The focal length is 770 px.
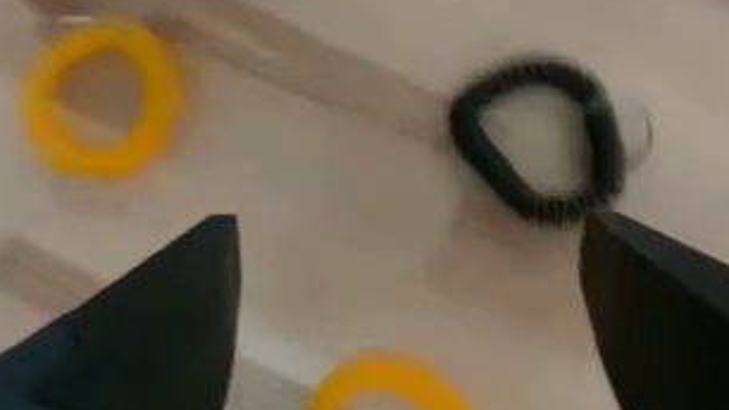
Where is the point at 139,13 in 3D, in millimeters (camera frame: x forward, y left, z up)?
(253, 75, 64)

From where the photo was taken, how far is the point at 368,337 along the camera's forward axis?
0.809 feet

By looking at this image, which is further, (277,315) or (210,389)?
(277,315)

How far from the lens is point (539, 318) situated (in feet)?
0.794

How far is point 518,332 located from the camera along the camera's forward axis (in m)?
0.243

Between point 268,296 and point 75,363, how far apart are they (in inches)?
7.19

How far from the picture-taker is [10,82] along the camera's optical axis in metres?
0.256

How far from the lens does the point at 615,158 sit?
23.8cm

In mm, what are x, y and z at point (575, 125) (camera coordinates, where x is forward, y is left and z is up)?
(241, -66, 25)

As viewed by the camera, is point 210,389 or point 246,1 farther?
point 246,1

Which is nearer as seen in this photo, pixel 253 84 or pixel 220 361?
pixel 220 361

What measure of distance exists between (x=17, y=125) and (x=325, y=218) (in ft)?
0.356

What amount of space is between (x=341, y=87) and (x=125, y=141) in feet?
0.242

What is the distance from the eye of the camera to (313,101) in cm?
24.8

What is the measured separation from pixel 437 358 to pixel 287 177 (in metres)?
0.073

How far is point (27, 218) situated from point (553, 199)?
0.171m

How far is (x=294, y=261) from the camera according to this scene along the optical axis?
248mm

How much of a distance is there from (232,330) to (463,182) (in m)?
0.150

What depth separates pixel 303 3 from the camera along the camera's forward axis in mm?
248

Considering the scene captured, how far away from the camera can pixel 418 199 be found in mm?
245

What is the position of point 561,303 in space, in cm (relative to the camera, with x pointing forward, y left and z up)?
(24.2, -6.0, -3.0)
